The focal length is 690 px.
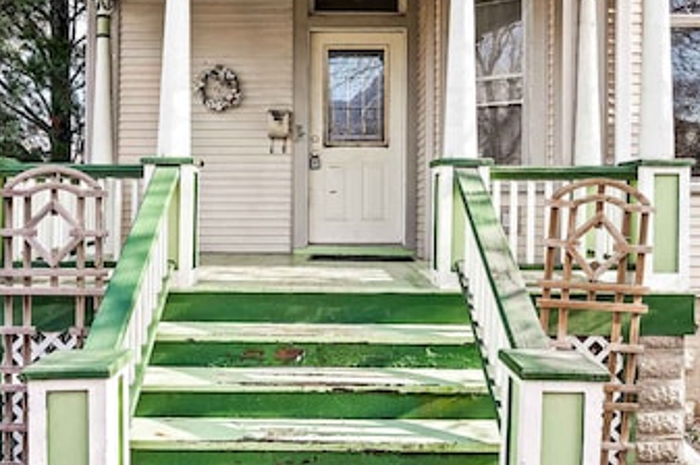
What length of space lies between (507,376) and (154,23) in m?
4.77

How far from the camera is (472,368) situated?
3.47 m

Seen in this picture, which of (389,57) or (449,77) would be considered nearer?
(449,77)

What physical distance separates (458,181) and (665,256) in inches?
48.2

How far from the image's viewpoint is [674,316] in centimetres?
391

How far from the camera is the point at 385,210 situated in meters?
6.02

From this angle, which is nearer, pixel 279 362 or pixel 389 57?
pixel 279 362

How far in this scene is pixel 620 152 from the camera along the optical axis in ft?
15.8

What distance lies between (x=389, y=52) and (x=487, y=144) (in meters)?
1.31

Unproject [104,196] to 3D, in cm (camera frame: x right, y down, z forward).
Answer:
(-134, -20, 374)

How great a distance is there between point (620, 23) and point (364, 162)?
7.52 feet

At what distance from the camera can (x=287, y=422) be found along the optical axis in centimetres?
318

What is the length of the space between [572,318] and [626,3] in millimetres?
2509

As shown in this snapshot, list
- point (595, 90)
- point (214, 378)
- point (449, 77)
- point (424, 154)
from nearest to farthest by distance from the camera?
1. point (214, 378)
2. point (449, 77)
3. point (595, 90)
4. point (424, 154)

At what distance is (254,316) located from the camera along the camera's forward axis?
375 centimetres

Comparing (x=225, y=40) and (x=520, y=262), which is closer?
(x=520, y=262)

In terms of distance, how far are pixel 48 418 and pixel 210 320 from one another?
4.62 feet

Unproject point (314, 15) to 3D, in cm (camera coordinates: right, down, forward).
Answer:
(-31, -192, 600)

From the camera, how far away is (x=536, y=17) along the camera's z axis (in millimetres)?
5012

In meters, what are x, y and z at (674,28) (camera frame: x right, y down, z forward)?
(2.45, -1.55, 5.24)

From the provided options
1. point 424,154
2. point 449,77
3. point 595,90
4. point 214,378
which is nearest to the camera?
point 214,378

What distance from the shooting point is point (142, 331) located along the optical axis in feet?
10.5

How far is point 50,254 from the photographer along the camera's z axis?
144 inches
